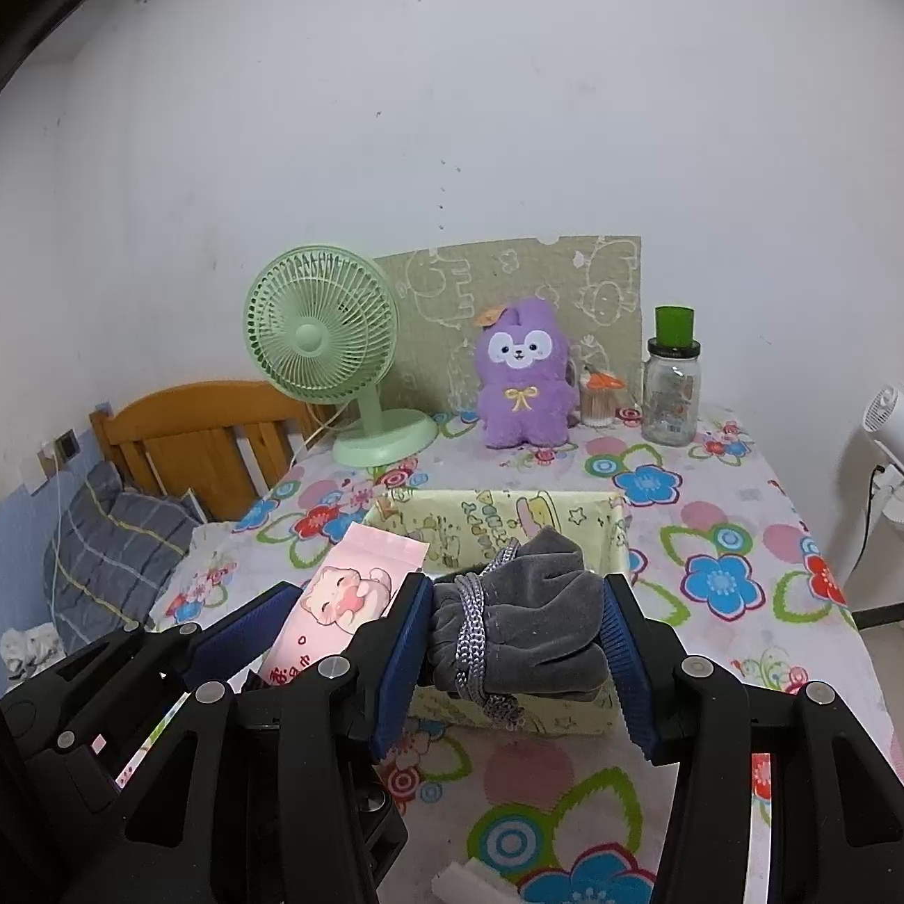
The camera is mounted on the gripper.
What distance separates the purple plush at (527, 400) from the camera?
57.6 centimetres

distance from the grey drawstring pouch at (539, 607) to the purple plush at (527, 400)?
48.2 centimetres

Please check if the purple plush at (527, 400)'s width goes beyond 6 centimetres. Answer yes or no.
yes

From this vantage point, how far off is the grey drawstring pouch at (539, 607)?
11.5 centimetres

